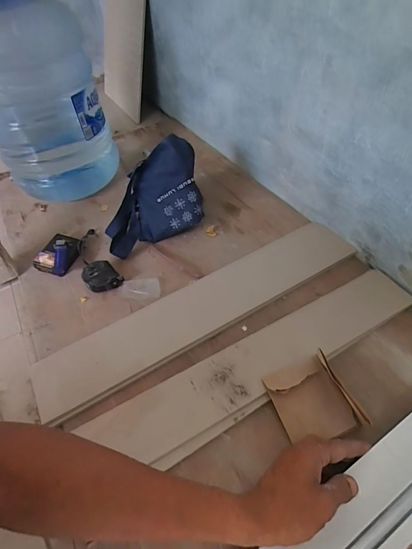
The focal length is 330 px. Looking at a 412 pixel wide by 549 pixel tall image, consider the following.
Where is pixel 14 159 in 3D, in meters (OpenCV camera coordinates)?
(-0.438, -0.263, 0.752)

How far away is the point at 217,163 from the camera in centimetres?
89.5

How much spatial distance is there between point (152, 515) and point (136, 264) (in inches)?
17.64

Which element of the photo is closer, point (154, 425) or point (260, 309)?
point (154, 425)

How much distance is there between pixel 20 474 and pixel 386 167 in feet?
1.955

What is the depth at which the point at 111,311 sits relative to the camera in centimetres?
59.0

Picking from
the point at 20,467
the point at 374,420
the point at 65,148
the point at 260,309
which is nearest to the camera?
the point at 20,467

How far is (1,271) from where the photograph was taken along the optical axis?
636 millimetres

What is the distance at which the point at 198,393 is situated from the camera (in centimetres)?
47.0

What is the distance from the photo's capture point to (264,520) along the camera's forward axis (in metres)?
0.303

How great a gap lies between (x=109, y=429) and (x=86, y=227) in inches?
18.45

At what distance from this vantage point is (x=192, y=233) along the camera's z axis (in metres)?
0.707

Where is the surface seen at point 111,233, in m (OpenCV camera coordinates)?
(-0.197, -0.084, 0.681)

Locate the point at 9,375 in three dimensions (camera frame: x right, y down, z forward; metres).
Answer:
(-0.318, 0.164, 0.533)

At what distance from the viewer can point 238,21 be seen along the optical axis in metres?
0.686

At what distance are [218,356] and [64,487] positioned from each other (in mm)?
269

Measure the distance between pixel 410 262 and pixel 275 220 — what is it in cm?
27.7

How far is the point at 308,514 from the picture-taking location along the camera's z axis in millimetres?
313

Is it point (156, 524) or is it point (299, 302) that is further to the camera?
point (299, 302)

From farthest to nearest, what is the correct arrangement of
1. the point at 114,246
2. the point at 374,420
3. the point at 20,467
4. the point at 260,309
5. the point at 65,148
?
1. the point at 65,148
2. the point at 114,246
3. the point at 260,309
4. the point at 374,420
5. the point at 20,467

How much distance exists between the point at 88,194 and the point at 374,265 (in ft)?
2.177

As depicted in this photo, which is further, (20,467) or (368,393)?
(368,393)

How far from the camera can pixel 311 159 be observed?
0.641 meters
